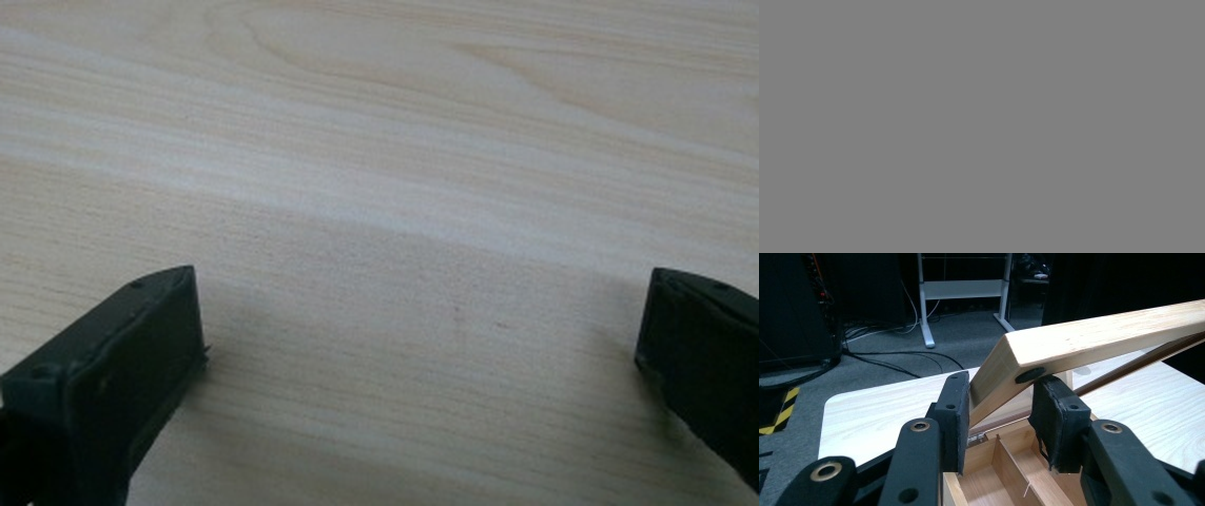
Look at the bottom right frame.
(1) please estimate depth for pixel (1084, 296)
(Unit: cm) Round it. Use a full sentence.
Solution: The estimated depth of pixel (1084, 296) from the camera is 153 centimetres.
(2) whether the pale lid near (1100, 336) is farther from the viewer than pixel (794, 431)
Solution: No
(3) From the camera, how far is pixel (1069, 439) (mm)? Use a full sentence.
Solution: Pixel (1069, 439) has a depth from the camera of 77 millimetres.
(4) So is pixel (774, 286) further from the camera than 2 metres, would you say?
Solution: No
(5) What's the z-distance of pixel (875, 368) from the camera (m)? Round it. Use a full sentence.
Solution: The distance between the lens and pixel (875, 368) is 1.52 metres.
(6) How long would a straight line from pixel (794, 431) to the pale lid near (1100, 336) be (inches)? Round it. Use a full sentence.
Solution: Pixel (794, 431) and the pale lid near (1100, 336) sit about 55 inches from each other.
